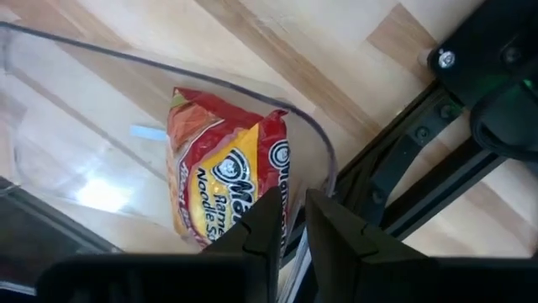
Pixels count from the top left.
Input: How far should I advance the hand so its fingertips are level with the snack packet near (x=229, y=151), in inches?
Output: 1.6 inches.
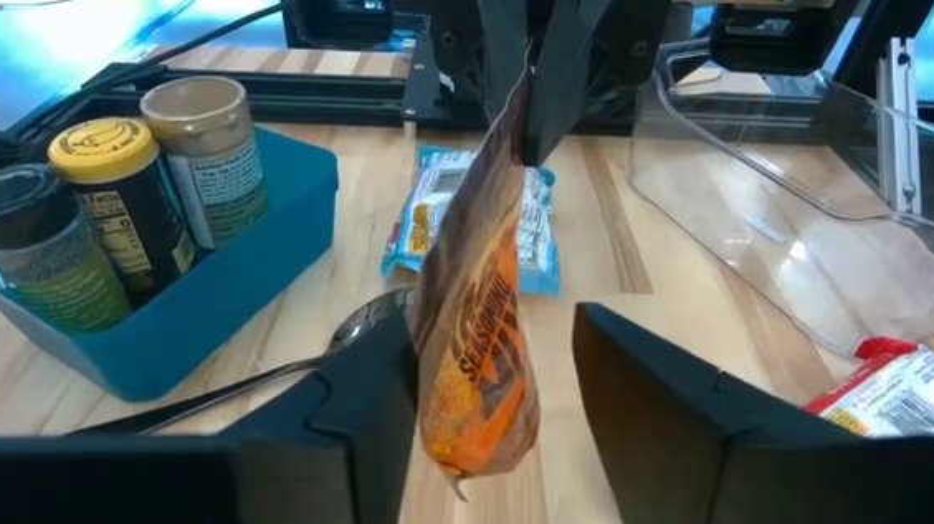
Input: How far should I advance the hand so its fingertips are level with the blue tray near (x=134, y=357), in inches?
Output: 5.0 inches.
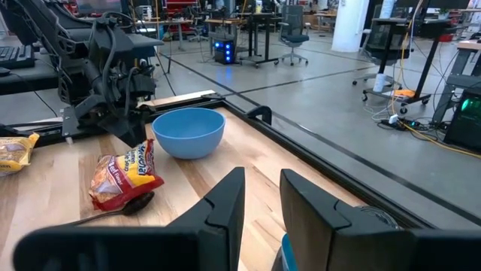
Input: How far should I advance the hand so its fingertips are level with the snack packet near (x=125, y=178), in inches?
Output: 8.9 inches.
